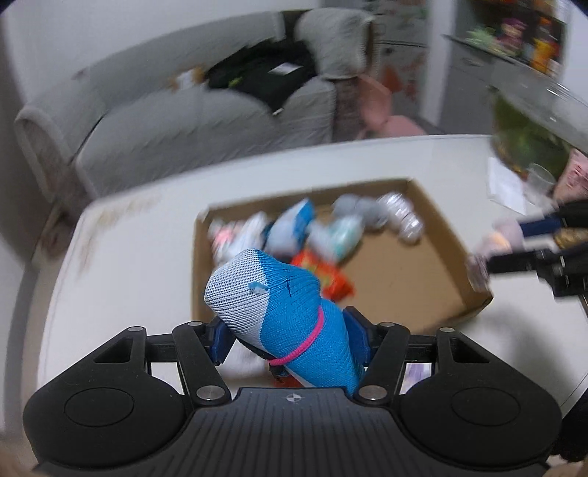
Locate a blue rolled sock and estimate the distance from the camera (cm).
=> (279,308), 10.8 centimetres
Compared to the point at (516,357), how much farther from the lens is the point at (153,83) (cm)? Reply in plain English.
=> The point at (153,83) is farther from the camera than the point at (516,357) by 75.5 centimetres.
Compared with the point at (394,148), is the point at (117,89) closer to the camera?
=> no
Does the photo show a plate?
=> no
